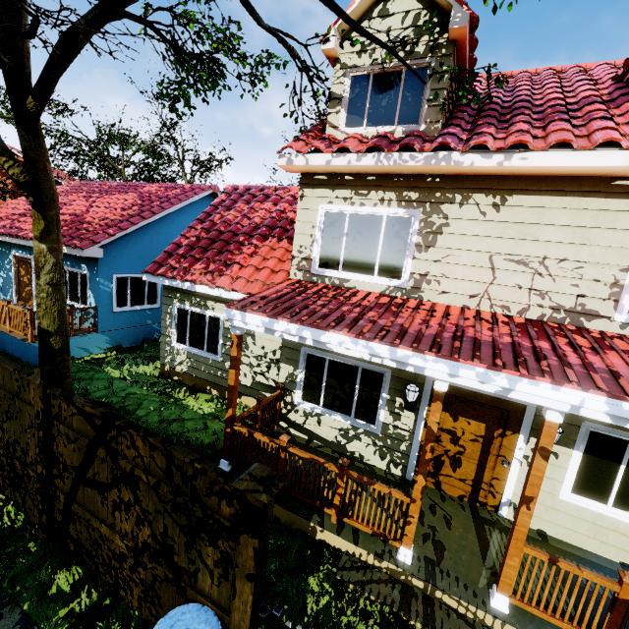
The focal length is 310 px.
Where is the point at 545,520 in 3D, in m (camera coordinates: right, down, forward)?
(3.90, 3.47, 5.30)

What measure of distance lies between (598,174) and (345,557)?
260 inches

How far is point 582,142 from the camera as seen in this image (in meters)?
4.26

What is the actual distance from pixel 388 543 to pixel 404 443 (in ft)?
6.07

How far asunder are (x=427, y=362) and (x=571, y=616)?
3.79 m

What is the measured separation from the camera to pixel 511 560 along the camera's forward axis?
388cm

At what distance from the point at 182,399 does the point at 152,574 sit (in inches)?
230

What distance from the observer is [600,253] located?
15.1 ft

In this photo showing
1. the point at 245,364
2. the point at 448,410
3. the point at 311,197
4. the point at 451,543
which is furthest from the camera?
the point at 245,364

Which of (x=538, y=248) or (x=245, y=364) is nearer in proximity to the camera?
(x=538, y=248)

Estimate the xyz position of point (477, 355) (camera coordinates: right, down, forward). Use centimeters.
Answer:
(197, 49, 380)

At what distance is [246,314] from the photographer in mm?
4973

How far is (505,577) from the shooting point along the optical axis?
394cm

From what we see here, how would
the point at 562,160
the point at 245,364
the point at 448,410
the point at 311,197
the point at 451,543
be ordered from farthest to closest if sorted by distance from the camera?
the point at 245,364
the point at 311,197
the point at 448,410
the point at 451,543
the point at 562,160

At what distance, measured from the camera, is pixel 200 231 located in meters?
10.1

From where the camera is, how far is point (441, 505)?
18.5 feet

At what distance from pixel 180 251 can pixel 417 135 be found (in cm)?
731

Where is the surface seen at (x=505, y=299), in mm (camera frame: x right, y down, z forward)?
(3146, -251, 5176)

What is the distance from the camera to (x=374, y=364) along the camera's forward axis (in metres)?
6.27

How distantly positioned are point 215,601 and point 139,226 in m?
11.8

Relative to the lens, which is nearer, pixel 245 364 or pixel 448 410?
pixel 448 410

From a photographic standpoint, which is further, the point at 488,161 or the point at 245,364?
the point at 245,364

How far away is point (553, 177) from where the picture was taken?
15.5 ft
